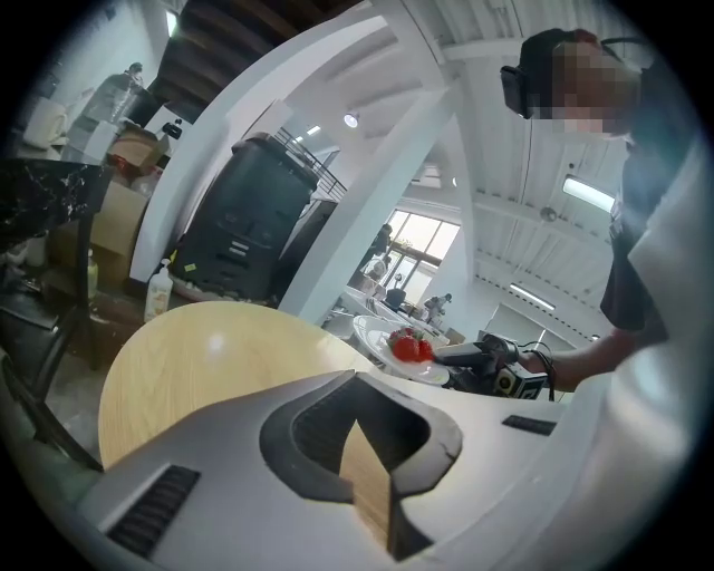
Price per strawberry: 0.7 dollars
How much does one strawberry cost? One strawberry costs 0.7 dollars.
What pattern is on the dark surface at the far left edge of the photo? White marble-like veins
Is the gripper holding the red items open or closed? It looks closed around one of the red items.
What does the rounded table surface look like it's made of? Light wood or wood-effect laminate
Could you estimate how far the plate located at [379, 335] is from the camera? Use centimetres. Depth: 23cm.
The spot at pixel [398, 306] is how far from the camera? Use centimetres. 310cm from the camera.
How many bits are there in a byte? Eight bits
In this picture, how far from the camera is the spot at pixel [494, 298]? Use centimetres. Close to 401cm.
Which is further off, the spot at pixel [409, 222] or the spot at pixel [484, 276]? The spot at pixel [409, 222], I'd say.
